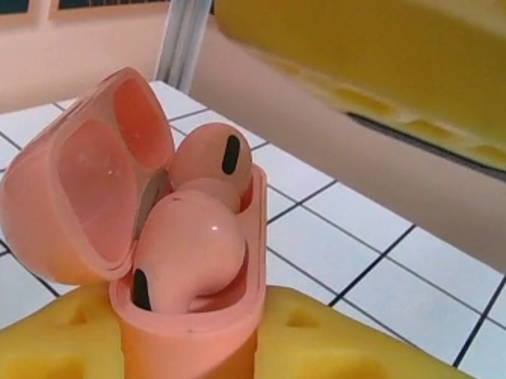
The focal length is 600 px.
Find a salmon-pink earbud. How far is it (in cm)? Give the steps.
Position in the image: (191, 252)
Edge pixels: (136, 245), (243, 260)
Size in pixels = √((243 - 136)² + (260 - 245)²) = 108 px
Physical size ≈ 1.5 cm
Distance from the camera = focal length × physical size / size in pixels = 600 × 1.5 / 108 = 8.3 cm
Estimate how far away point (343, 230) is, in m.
0.62
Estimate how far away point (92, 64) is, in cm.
78.5
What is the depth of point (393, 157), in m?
0.73
